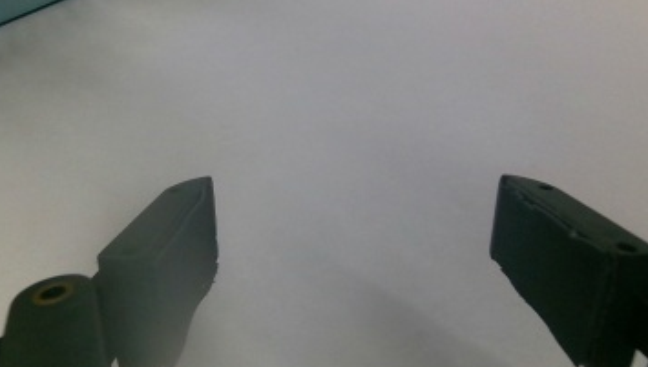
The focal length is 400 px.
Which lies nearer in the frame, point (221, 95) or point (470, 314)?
point (470, 314)

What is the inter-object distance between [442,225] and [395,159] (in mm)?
40

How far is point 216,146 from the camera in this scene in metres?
0.200

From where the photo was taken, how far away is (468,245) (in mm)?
156

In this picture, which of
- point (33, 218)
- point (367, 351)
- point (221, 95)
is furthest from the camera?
point (221, 95)

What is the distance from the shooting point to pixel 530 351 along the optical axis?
0.132 metres

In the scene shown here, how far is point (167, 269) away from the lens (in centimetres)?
6.8

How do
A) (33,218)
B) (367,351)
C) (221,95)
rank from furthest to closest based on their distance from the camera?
(221,95)
(33,218)
(367,351)

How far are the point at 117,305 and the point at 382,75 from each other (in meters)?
0.193

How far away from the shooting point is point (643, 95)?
0.665 feet

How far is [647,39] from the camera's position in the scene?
0.232 meters

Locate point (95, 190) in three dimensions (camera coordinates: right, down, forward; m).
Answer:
(-0.109, 0.003, 0.187)

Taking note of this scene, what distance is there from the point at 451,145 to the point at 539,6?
0.148 metres

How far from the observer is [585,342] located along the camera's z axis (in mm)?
71

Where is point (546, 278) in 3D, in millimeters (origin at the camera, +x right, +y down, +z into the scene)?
(45, 19, 80)

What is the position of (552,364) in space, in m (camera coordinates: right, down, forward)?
(0.073, 0.058, 0.129)

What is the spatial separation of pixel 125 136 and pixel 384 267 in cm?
15.3

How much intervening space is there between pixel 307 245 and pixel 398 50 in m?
0.143

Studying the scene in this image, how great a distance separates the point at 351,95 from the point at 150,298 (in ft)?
0.564

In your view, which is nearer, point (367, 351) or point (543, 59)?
point (367, 351)

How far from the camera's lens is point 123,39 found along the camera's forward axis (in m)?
0.272

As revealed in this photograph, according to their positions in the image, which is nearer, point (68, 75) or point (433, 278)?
point (433, 278)

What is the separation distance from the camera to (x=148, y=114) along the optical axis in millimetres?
219
